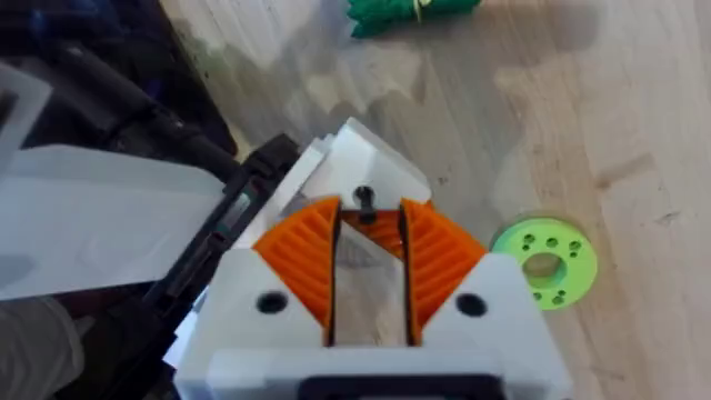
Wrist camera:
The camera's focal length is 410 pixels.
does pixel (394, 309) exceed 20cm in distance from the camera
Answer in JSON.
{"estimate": true}
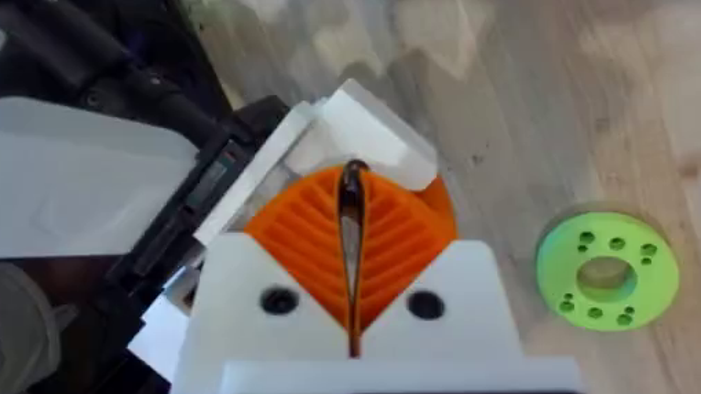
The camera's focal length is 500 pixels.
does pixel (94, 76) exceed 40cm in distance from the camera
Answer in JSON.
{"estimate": false}
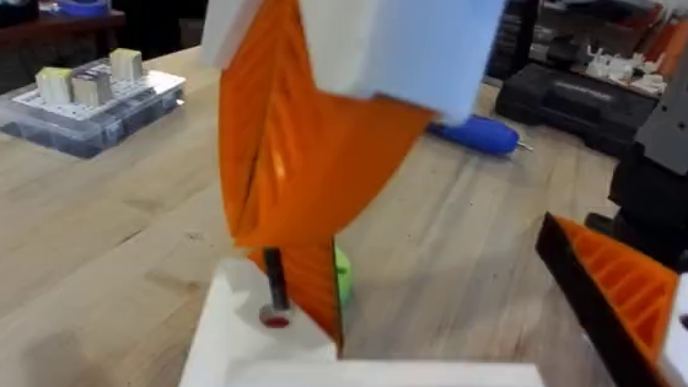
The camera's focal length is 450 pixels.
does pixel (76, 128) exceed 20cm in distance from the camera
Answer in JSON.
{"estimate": true}
